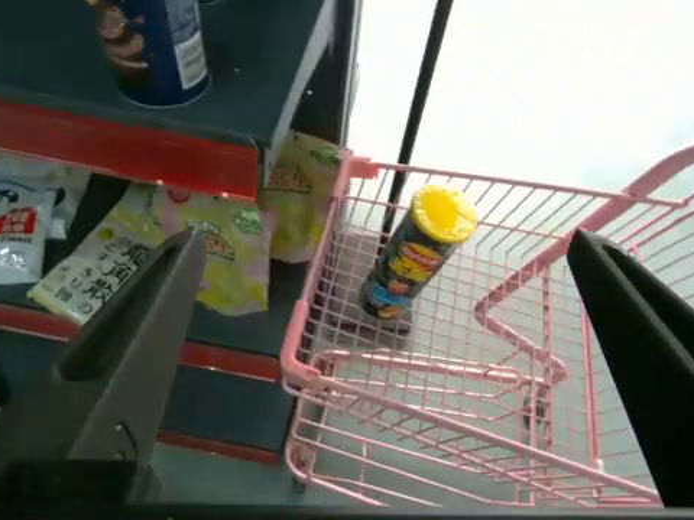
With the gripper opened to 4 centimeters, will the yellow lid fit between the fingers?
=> no
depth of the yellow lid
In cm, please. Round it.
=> 48 centimeters
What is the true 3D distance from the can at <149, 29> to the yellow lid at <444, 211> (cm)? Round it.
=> 30 centimeters
